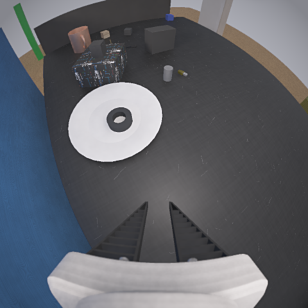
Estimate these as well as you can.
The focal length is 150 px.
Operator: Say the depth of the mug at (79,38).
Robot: roughly 42.7 cm
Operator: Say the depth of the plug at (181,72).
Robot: roughly 41.3 cm
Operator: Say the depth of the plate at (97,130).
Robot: roughly 33.5 cm
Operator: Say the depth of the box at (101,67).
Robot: roughly 33.0 cm
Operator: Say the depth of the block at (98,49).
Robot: roughly 30.9 cm
